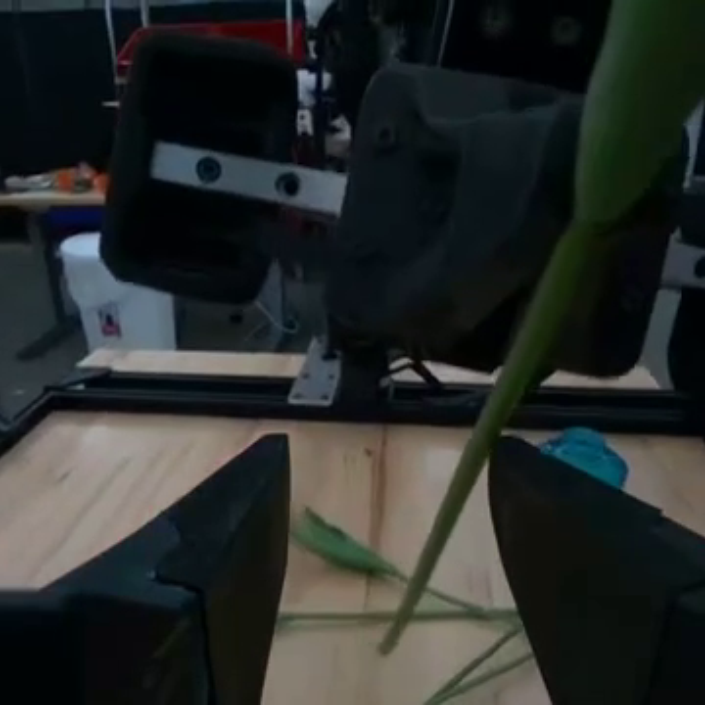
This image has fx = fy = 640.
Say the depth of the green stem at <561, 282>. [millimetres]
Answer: 86
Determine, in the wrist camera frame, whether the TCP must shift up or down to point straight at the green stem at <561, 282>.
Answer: up
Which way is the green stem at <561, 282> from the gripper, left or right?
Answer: right
